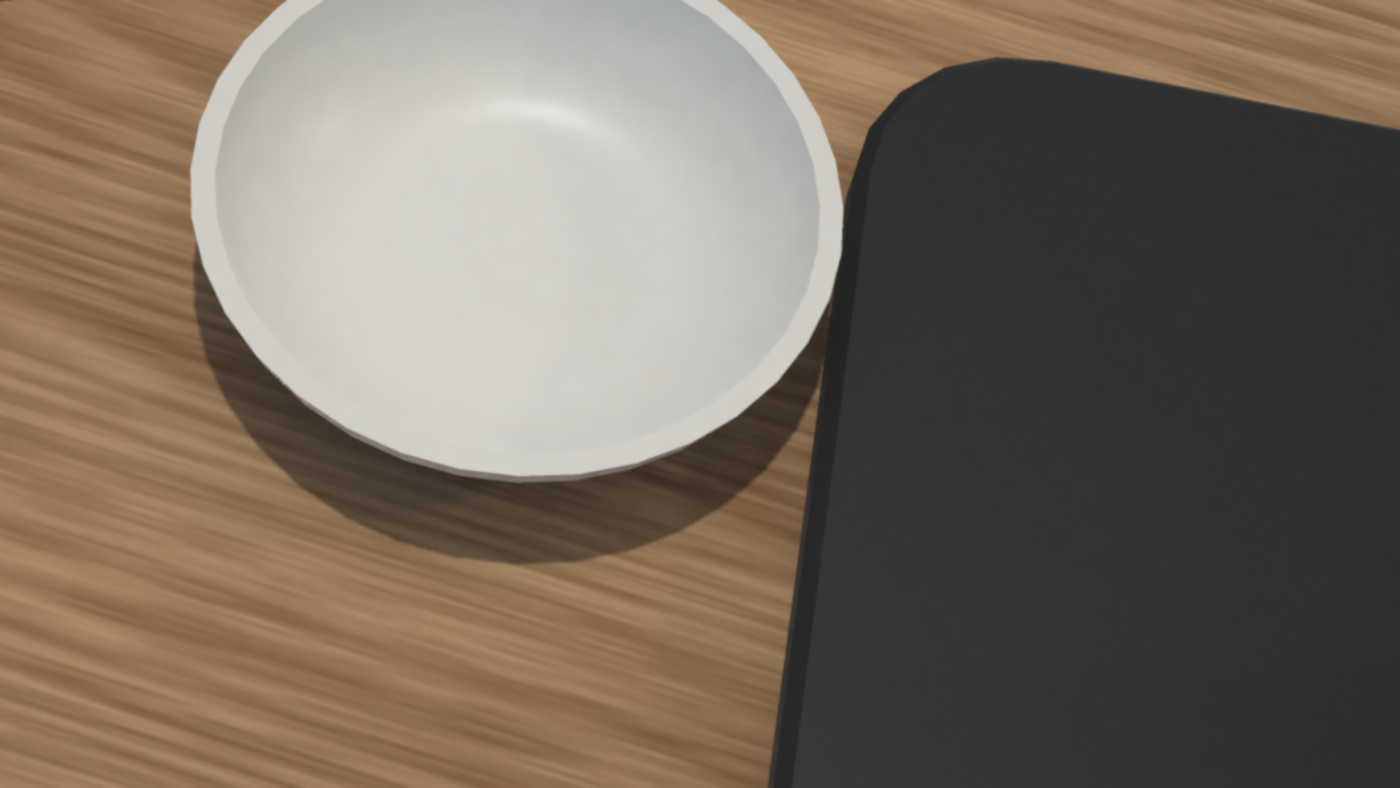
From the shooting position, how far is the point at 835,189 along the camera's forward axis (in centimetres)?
35.1

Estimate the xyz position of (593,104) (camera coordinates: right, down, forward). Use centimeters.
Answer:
(-1.4, -3.9, 37.1)

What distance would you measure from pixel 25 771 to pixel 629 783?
0.232 feet

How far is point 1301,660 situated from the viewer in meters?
0.338

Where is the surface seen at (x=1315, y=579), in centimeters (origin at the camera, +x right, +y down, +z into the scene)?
(7.7, 2.3, 34.5)

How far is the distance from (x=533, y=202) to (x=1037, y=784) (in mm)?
103

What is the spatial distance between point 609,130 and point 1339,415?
10.4cm

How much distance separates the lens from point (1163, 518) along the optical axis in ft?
1.135

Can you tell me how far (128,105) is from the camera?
0.368 meters

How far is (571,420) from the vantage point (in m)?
0.347

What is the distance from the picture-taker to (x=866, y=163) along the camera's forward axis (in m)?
0.368

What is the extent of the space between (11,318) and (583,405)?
0.242ft

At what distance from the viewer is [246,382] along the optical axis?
1.145 feet

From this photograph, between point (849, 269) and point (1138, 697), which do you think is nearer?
point (1138, 697)

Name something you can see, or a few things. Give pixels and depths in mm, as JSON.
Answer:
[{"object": "bowl", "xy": [517, 224], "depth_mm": 362}]

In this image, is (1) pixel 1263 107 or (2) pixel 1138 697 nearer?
(2) pixel 1138 697

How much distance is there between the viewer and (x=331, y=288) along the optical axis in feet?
1.155

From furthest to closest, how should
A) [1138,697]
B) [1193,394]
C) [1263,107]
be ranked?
[1263,107] → [1193,394] → [1138,697]
